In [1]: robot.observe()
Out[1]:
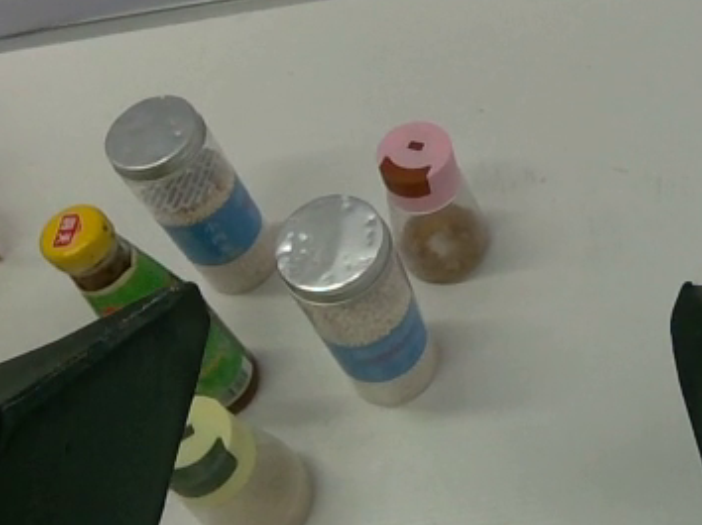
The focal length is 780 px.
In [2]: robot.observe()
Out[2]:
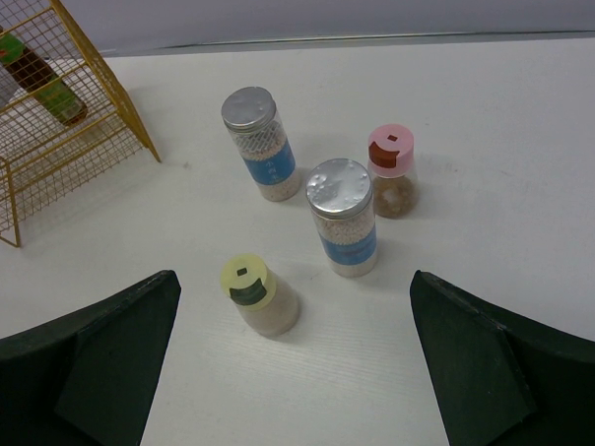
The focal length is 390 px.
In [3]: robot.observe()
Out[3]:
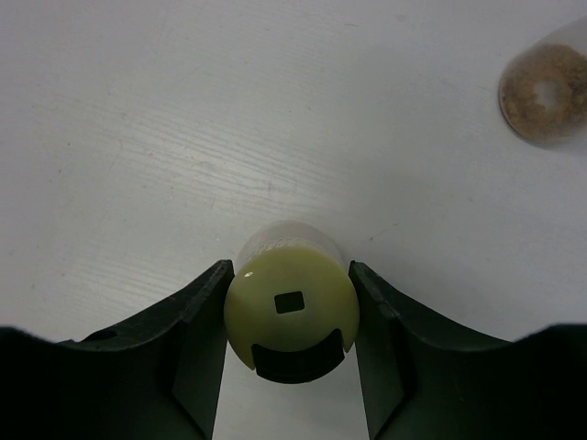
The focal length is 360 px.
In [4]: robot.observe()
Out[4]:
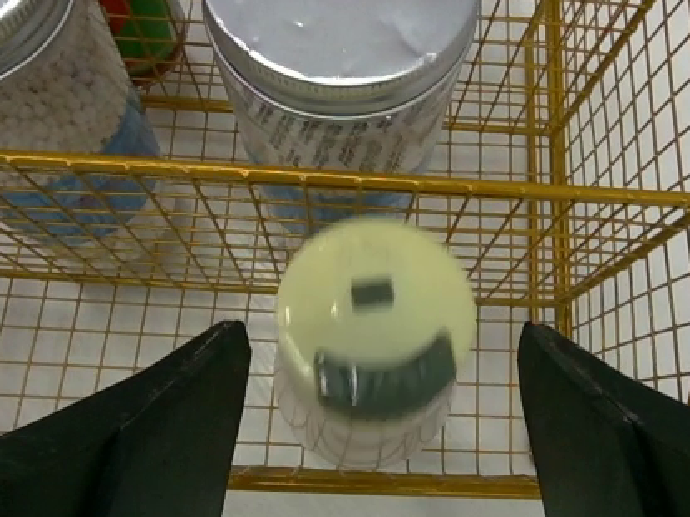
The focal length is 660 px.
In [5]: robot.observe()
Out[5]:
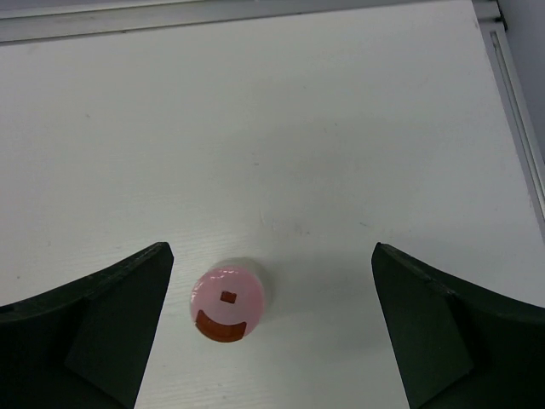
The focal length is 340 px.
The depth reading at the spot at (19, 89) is 34.9 centimetres.
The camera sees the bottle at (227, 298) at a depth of 21.1 centimetres.
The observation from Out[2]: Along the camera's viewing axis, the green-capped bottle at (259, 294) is 35.5 centimetres out.
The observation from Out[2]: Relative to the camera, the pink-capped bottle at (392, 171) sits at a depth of 40.2 centimetres.
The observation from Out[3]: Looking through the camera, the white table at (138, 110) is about 22.7 centimetres away.
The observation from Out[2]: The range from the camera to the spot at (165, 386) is 43.0 centimetres.
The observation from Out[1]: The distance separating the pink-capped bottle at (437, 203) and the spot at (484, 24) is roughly 25.3 centimetres.
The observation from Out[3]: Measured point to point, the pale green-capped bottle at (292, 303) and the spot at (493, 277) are 17.0 centimetres apart.
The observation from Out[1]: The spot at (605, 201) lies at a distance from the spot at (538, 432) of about 17.0 centimetres.
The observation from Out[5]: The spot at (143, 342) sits 12.0 centimetres from the camera.
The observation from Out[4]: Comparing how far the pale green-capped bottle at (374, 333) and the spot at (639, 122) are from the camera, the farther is the spot at (639, 122).
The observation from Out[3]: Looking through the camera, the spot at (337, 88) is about 22.8 centimetres away.
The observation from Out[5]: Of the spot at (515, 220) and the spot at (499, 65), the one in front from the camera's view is the spot at (515, 220).
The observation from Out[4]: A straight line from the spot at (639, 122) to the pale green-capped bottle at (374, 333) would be 25.2 centimetres long.
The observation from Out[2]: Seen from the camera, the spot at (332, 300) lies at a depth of 43.7 centimetres.
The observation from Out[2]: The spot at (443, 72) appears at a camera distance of 56.9 centimetres.
